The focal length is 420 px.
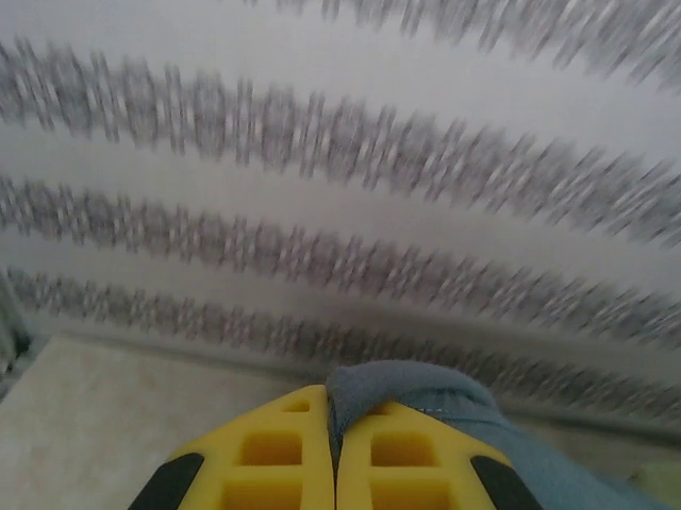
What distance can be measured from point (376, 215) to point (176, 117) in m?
0.202

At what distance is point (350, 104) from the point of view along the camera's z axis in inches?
13.61

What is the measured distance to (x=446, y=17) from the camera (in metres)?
0.301

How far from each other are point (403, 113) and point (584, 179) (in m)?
0.173

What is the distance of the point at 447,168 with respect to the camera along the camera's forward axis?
37.3 cm

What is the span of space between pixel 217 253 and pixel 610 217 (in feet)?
1.289

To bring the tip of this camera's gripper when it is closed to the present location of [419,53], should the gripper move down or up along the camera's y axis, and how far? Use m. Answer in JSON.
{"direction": "up", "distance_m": 0.191}

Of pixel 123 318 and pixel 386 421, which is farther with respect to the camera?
pixel 123 318

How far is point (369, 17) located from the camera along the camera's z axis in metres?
0.305

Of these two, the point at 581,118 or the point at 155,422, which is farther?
the point at 155,422

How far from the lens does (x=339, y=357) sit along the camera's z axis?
54.6 cm

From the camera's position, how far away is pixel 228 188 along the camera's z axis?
40.5 cm

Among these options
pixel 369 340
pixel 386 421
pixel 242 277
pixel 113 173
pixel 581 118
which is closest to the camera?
pixel 386 421

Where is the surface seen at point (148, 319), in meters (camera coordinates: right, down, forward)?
(-0.236, 0.078, 0.531)

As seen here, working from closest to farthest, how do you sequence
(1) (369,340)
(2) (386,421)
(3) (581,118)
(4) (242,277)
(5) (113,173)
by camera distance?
(2) (386,421)
(3) (581,118)
(5) (113,173)
(4) (242,277)
(1) (369,340)

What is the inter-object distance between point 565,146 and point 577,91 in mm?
45

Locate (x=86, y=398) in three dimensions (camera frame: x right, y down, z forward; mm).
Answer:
(-297, 169, 499)

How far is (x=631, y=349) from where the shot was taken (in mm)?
493

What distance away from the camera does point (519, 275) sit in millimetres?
440

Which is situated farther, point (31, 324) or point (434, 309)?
point (31, 324)

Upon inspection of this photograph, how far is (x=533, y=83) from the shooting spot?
1.061 ft

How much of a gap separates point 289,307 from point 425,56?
0.304 metres

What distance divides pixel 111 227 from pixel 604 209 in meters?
0.494

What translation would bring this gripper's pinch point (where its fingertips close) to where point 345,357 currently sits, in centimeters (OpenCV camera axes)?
(1.5, 9.5, 45.1)

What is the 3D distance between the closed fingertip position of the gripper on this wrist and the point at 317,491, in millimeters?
37

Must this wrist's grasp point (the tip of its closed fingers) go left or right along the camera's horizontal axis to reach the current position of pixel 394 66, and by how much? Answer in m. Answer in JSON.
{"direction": "right", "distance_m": 0.047}

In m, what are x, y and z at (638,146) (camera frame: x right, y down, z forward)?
(0.256, -0.094, 0.347)
